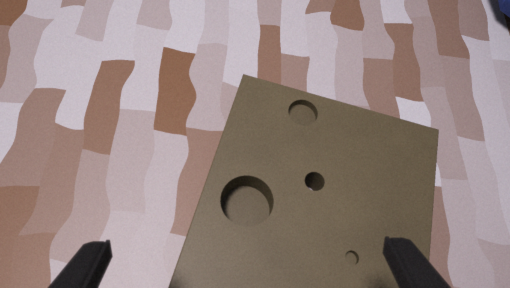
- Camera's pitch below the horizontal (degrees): 63°
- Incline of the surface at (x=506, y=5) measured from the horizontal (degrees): 63°
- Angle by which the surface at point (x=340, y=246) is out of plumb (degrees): 90°
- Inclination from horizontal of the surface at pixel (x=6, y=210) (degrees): 0°
